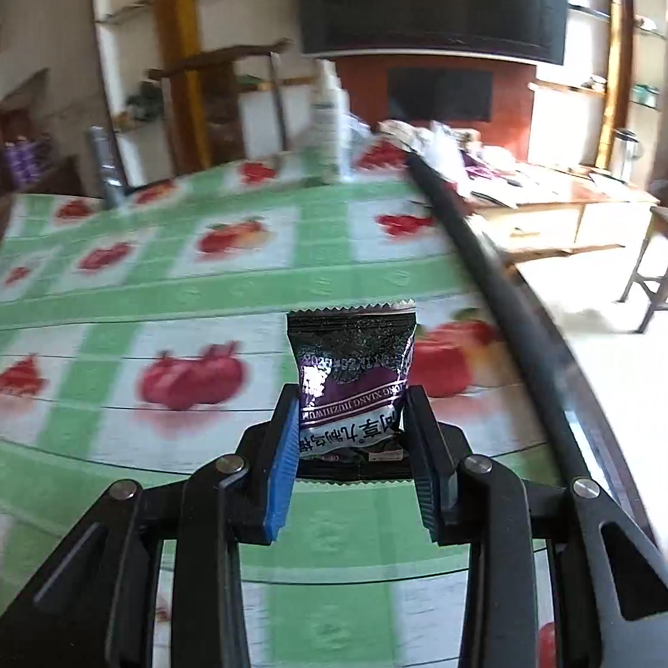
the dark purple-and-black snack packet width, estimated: 34 millimeters
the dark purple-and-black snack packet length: 49 millimeters
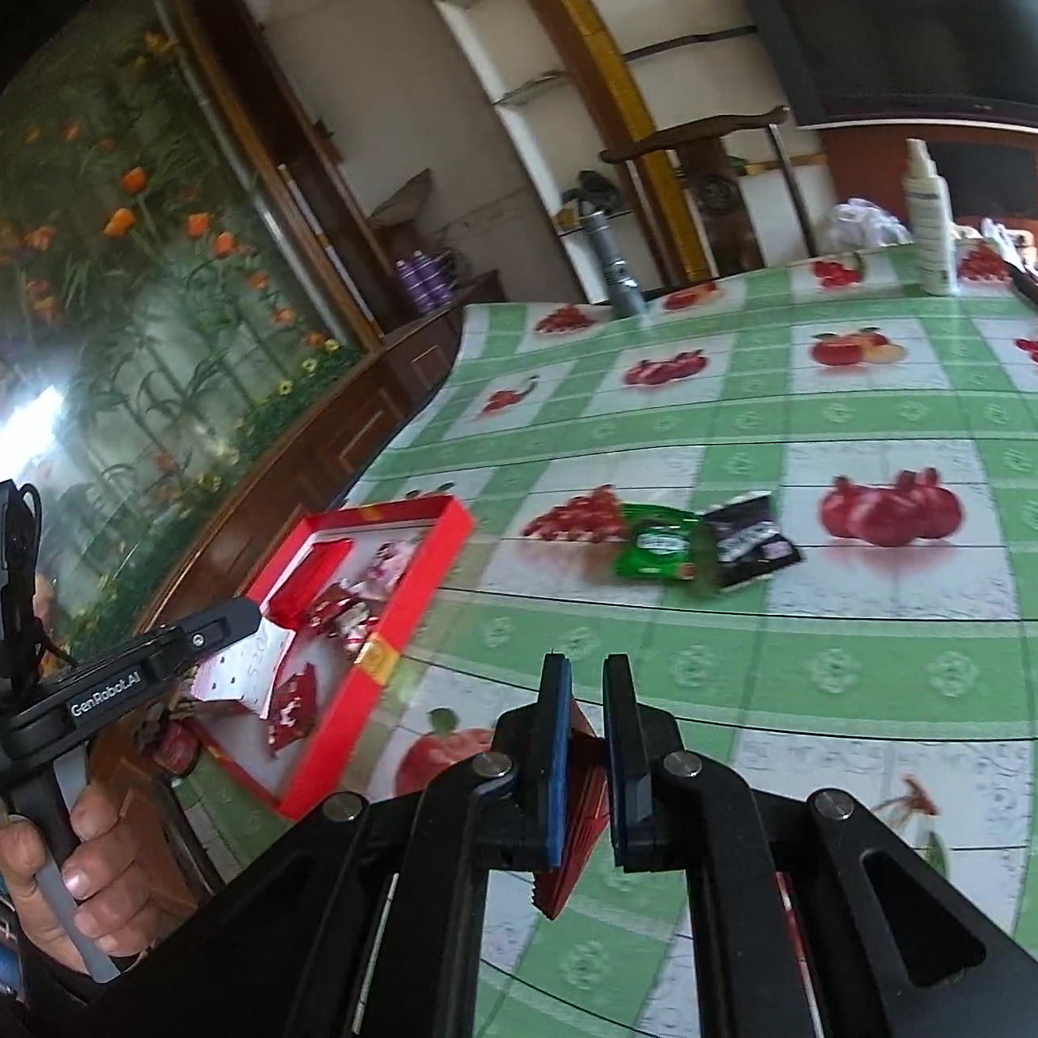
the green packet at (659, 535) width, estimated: 36 millimeters
